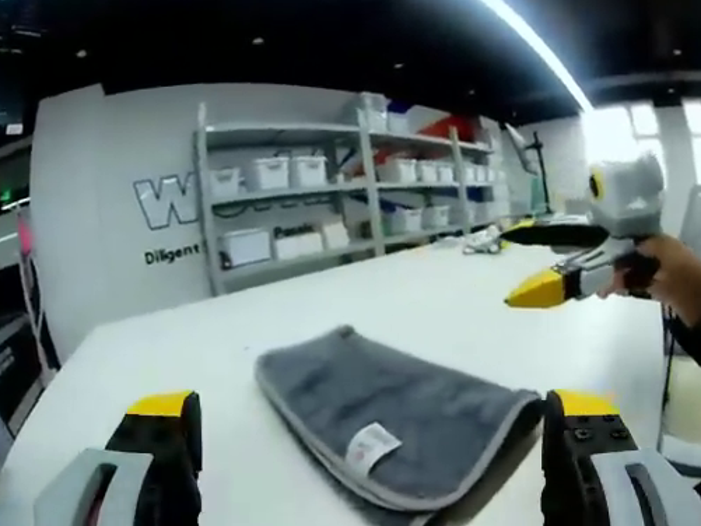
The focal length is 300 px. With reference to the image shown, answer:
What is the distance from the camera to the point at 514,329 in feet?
1.410

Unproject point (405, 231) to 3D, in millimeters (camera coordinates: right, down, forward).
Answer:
(618, -359, 3328)

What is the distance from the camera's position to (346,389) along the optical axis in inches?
11.99

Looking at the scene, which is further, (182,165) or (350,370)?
(182,165)

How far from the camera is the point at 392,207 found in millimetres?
3775

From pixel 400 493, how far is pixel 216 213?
2.797m

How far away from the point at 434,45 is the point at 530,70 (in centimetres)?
169.3

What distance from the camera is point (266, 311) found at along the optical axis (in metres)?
0.772

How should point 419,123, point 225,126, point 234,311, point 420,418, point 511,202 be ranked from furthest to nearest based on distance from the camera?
1. point 511,202
2. point 419,123
3. point 225,126
4. point 234,311
5. point 420,418

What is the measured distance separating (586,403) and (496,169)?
5392 mm

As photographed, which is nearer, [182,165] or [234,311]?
[234,311]

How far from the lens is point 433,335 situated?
0.477m

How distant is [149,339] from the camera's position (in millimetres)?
620

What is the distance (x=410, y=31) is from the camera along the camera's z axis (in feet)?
8.170

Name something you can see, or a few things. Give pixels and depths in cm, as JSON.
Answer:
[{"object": "grey towel", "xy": [398, 420], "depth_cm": 24.0}, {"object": "white bench", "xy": [195, 350], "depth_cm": 53.4}]

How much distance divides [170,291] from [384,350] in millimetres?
2608

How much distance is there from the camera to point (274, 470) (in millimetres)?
218

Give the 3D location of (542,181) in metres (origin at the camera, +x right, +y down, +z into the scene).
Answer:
(1.480, -0.644, 1.898)
